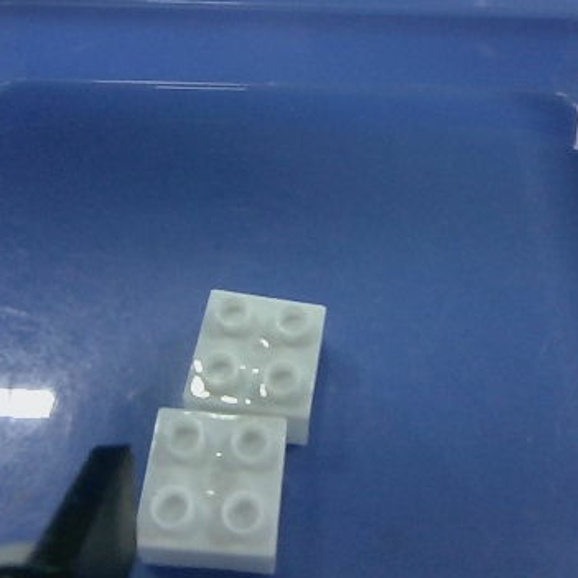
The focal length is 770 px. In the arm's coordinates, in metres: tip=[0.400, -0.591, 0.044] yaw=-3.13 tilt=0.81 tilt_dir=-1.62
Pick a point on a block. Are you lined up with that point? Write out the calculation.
Block: at (209, 506)
Where the gripper would land if lowered vertically: (345, 524)
Error right in the image ≈ -0.034 m
Error up in the image ≈ -0.002 m
Image right, in the arm's axes = (cos(yaw), sin(yaw)) = (cos(-3.13), sin(-3.13)) = (-1.000, -0.012)
Image up, in the arm's axes = (-sin(yaw), cos(yaw)) = (0.012, -1.000)
Move = error right × image right + error up × image up = -0.034 × (-1.000, -0.012) + (-0.002) × (0.012, -1.000) = (0.034, 0.002) m
Target = tip + move = (0.400, -0.591) + (0.034, 0.002) = (0.434, -0.589) m
Length of the move = √(0.034² + 0.002²) = 0.034 m
Lined up (within 0.02 m)? 0.034 ≥ 0.02, so no
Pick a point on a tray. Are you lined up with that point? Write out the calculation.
Tray: at (480, 172)
Where the gripper would land if lowered vertically: (345, 524)
Error right in the image ≈ 0.050 m
Error up in the image ≈ 0.113 m
Image right, in the arm's axes = (cos(yaw), sin(yaw)) = (cos(-3.13), sin(-3.13)) = (-1.000, -0.012)
Image up, in the arm's axes = (-sin(yaw), cos(yaw)) = (0.012, -1.000)
Move = error right × image right + error up × image up = 0.050 × (-1.000, -0.012) + 0.113 × (0.012, -1.000) = (-0.049, -0.114) m
Target = tip + move = (0.400, -0.591) + (-0.049, -0.114) = (0.351, -0.705) m
Length of the move = √((-0.049)² + (-0.114)²) = 0.124 m
Lined up (within 0.02 m)? 0.124 ≥ 0.02, so no
